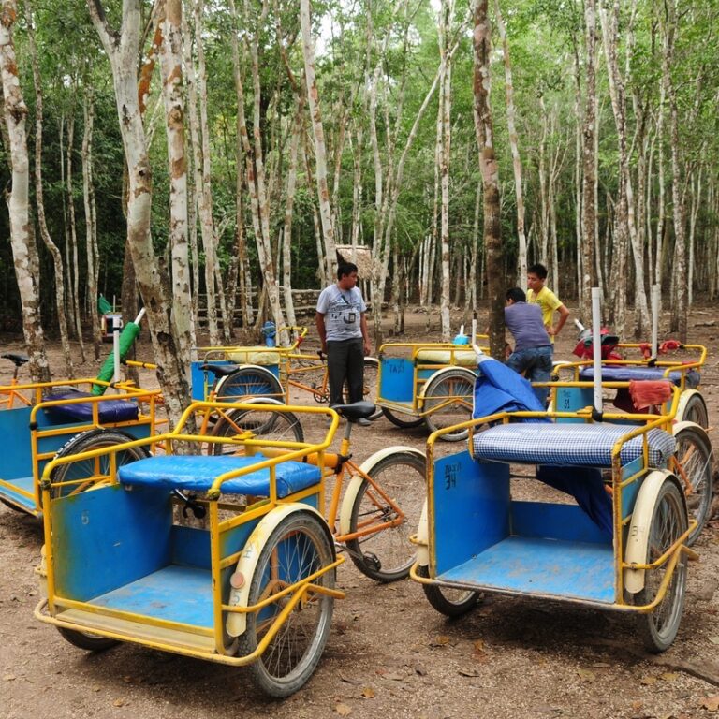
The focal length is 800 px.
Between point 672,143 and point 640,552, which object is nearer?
point 640,552

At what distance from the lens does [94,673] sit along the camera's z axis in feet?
11.6

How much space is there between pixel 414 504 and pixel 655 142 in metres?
22.6

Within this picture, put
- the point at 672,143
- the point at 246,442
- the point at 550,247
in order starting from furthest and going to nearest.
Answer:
the point at 550,247 → the point at 672,143 → the point at 246,442

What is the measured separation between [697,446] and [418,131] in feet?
74.1

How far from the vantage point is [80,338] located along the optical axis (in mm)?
18062

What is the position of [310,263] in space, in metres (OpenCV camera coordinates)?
(-1.96, -3.83, 32.03)

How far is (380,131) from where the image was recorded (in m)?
24.7

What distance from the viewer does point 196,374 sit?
29.9ft

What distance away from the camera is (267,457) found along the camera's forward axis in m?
4.07

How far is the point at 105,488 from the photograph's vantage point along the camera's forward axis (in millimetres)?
3533

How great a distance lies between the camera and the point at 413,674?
3.51 meters

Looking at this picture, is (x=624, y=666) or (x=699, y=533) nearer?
(x=624, y=666)

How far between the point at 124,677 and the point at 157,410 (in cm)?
795

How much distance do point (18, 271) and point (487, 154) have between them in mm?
4932

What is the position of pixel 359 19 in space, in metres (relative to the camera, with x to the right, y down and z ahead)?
(0.01, -7.75, 18.28)

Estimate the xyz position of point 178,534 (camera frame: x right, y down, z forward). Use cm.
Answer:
(-90, 86, 397)

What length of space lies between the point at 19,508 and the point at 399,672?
11.3 ft

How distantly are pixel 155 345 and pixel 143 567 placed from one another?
1.87 meters

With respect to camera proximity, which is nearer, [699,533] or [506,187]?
[699,533]

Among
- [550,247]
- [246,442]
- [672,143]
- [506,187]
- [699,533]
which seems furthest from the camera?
[550,247]

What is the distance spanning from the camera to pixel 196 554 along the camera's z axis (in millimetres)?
3898

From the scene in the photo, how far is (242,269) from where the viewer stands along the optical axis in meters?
17.0
